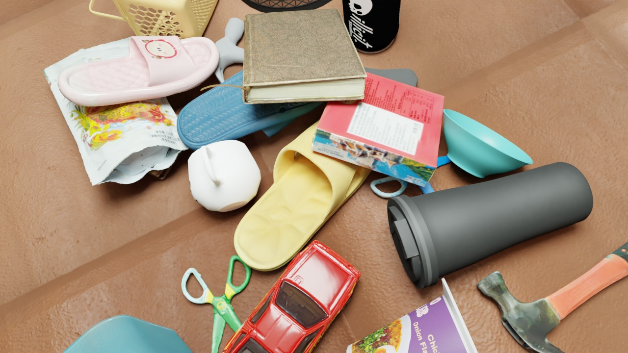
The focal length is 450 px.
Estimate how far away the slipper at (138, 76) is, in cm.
62.3
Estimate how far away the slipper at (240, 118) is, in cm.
61.1
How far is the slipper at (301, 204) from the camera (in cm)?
56.8
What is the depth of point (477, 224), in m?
0.462
